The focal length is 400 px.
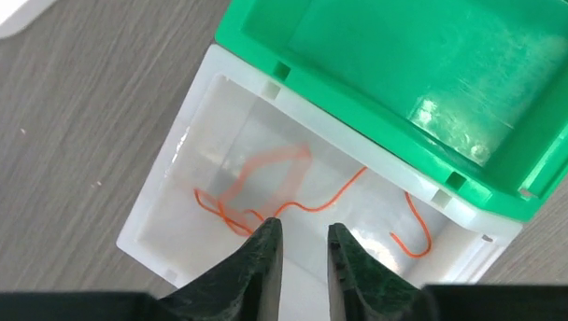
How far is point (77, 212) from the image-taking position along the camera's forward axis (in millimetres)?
320

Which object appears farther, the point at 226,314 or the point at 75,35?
the point at 75,35

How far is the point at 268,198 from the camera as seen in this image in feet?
0.900

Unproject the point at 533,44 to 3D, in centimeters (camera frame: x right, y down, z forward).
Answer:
(13.9, -6.5, 21.7)

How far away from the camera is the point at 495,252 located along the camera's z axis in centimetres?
21.0

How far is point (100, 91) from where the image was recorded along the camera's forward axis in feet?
0.968

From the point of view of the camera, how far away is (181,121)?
0.647ft

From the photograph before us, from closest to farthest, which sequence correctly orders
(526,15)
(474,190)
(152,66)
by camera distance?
1. (474,190)
2. (526,15)
3. (152,66)

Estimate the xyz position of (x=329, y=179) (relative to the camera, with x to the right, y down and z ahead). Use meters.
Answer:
(0.030, 0.013, 0.261)

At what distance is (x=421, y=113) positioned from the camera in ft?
0.777

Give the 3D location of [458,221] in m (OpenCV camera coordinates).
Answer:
(0.076, 0.027, 0.171)

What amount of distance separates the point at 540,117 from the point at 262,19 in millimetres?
153

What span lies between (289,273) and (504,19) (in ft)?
0.651

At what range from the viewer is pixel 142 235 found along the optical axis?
21.7 centimetres

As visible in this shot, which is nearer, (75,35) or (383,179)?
(383,179)

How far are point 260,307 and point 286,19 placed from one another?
0.173 metres

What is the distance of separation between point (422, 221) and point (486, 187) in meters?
0.088

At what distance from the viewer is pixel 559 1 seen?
8.26 inches

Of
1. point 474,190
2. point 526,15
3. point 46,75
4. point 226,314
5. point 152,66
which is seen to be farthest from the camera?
point 46,75

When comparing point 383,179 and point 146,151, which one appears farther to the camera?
point 146,151

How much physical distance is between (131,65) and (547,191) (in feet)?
0.875

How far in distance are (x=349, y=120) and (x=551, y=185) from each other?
4.41 inches

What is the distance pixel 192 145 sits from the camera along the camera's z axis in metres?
0.209
